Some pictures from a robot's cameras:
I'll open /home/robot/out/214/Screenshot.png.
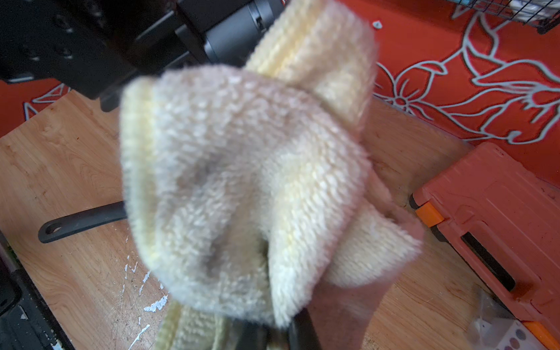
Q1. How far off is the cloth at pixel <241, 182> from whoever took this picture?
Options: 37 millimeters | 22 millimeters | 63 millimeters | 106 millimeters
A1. 63 millimeters

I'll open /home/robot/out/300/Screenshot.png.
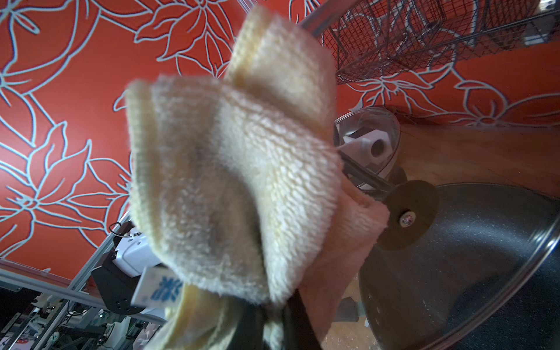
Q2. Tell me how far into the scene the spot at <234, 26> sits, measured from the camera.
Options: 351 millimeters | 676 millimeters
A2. 676 millimeters

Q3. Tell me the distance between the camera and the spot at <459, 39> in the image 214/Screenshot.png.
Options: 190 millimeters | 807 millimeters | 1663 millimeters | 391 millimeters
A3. 391 millimeters

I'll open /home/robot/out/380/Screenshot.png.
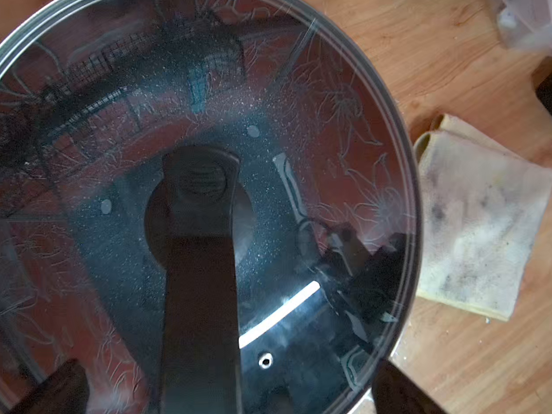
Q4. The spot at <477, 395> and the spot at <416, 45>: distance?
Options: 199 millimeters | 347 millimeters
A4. 347 millimeters

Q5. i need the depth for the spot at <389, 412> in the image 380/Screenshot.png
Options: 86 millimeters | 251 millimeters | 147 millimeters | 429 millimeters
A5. 86 millimeters

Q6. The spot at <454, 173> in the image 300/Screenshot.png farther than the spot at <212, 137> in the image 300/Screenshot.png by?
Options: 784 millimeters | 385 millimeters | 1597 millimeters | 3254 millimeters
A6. 385 millimeters

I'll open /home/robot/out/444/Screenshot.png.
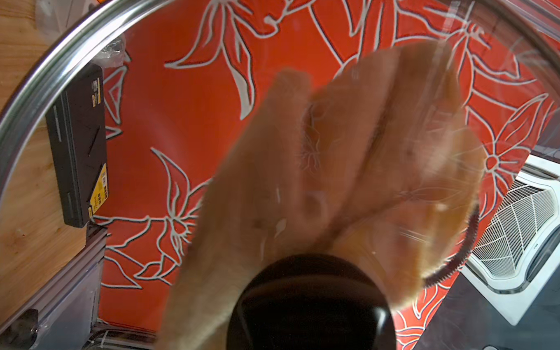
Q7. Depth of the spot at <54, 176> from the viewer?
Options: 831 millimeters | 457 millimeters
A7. 457 millimeters

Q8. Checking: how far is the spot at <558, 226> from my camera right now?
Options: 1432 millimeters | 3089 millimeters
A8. 1432 millimeters

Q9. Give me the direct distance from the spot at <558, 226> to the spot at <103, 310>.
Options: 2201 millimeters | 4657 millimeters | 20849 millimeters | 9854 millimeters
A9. 2201 millimeters

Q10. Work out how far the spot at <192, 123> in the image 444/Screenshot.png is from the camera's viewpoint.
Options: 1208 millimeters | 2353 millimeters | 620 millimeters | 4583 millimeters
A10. 620 millimeters

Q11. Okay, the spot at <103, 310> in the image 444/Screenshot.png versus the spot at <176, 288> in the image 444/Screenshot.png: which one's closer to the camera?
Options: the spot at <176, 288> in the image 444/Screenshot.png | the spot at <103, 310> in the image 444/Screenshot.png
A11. the spot at <176, 288> in the image 444/Screenshot.png

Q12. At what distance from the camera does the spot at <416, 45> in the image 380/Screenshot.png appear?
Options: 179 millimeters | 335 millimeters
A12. 335 millimeters

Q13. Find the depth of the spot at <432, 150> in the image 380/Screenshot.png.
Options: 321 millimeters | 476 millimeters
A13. 321 millimeters

